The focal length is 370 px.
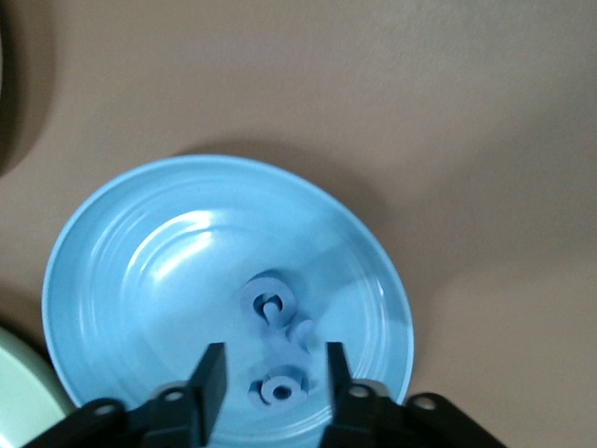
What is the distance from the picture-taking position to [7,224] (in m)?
0.221

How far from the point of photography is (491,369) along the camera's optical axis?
0.212 meters

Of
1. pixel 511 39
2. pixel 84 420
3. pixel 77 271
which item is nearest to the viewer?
pixel 84 420

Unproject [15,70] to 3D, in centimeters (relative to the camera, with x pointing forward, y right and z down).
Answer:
(19.4, -15.0, -8.1)

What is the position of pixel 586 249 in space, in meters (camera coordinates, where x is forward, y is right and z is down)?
(0.187, 0.149, 0.013)

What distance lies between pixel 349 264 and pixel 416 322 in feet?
0.185

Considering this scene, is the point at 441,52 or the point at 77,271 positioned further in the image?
the point at 77,271

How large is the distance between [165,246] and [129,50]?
10.3 centimetres

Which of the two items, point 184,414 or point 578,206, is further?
point 578,206

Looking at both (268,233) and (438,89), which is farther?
(268,233)

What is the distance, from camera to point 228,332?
0.706 feet

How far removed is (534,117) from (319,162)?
0.105m

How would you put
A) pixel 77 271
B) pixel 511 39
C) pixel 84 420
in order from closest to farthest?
pixel 84 420 < pixel 511 39 < pixel 77 271

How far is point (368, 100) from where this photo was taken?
0.179 metres

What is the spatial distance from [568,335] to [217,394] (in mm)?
191

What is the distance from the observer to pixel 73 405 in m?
0.229

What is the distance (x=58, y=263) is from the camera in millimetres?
191

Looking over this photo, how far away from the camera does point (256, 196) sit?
190mm

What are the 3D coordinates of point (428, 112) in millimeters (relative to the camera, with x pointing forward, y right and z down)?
(178, 63, -54)

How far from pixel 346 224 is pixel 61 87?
16.7 cm

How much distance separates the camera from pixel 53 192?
21.1 cm

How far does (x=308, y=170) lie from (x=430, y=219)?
6.9 centimetres

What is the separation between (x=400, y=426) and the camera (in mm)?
105
